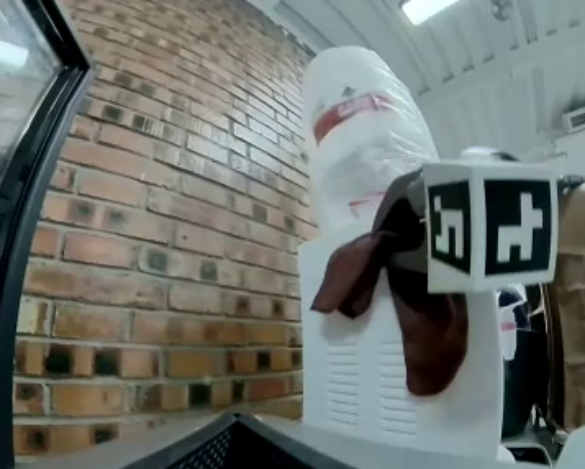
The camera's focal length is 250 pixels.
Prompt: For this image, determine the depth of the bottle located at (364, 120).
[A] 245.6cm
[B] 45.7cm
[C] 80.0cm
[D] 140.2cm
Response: [B] 45.7cm

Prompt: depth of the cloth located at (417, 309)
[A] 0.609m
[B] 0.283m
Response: [B] 0.283m

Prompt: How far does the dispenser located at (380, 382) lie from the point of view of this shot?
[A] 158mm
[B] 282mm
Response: [B] 282mm

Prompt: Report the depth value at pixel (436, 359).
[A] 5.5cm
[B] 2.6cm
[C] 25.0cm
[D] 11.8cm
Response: [C] 25.0cm

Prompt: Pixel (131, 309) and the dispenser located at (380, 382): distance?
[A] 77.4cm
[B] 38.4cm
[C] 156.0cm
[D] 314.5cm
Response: [B] 38.4cm

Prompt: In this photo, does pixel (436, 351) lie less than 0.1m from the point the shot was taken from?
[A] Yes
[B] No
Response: [B] No

